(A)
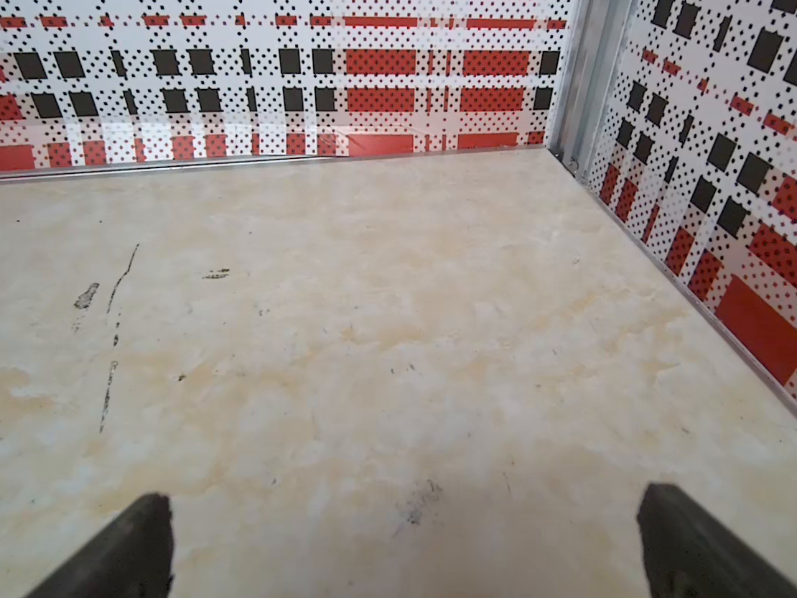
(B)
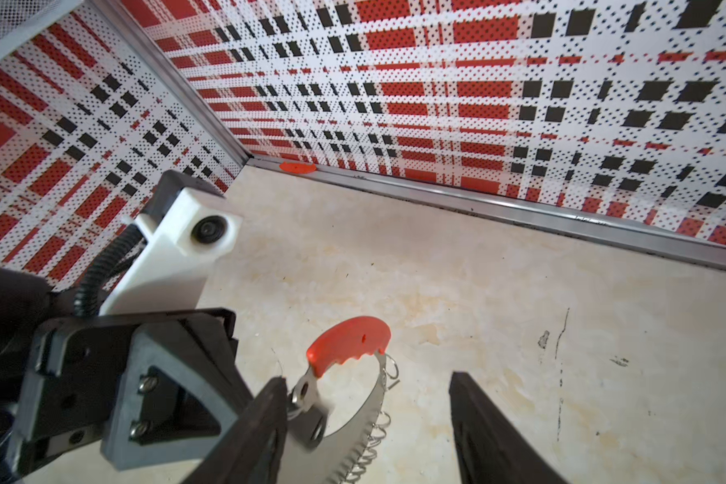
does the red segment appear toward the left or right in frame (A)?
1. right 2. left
1
